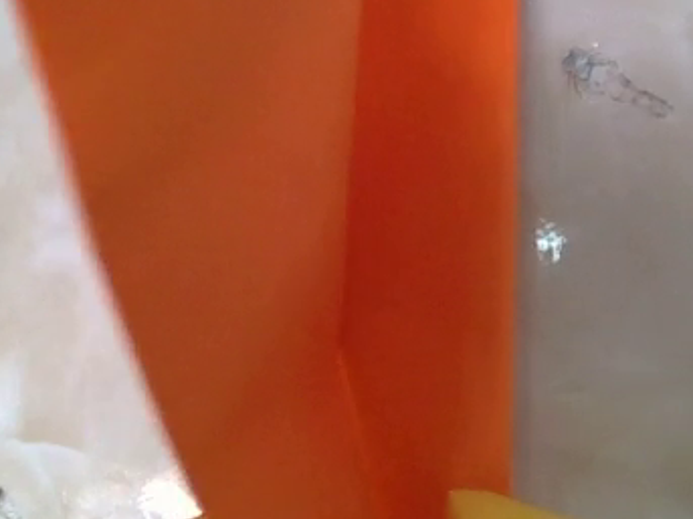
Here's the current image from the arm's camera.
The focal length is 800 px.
Looking at this photo, what's the depth of point column 590, row 31 (cm)? Answer in a sentence.
From the look of it, point column 590, row 31 is 10.8 cm from the camera.
Point column 138, row 515 vs point column 687, row 152, which is nearer the lens? Answer in a sentence.
Looking at point column 138, row 515 and point column 687, row 152, the camera sits closer to point column 687, row 152.
Let me know the depth of point column 348, row 346. In cm, please. Tell me briefly.
The depth at point column 348, row 346 is 11.7 cm.
How far into the scene is point column 663, row 21, counting from the camera (cm)? Answer in a sentence.
In camera coordinates, point column 663, row 21 has a depth of 10.4 cm.
Please verify whether the lens is less than 10 cm from point column 21, row 287. Yes or no?
no
What's the distance to point column 397, row 307 from the camera position (cm)? Answer in a sentence.
Looking through the camera, point column 397, row 307 is about 11.6 cm away.
If I drew a straight line from point column 590, row 31 to point column 687, row 152, how long would it be (cm)? Answer in a sentence.
The 3D distance between point column 590, row 31 and point column 687, row 152 comes to 2.1 cm.
Tell me how far it is between point column 663, row 21 and point column 397, row 307. In cm, please. Answer in a sentence.
The direct distance between point column 663, row 21 and point column 397, row 307 works out to 5.4 cm.
